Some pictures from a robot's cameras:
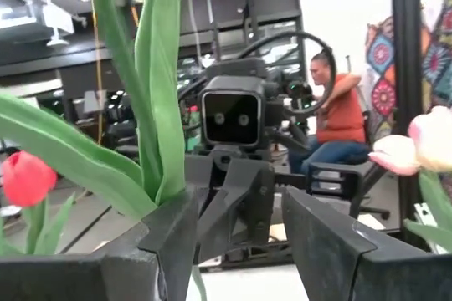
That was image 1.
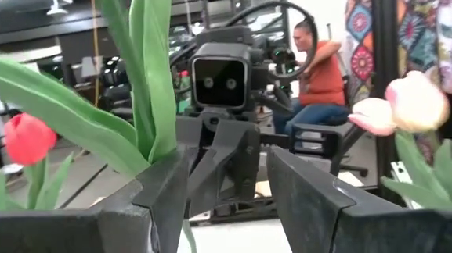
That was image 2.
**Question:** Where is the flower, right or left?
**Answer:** left

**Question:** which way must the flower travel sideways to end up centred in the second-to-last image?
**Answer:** right

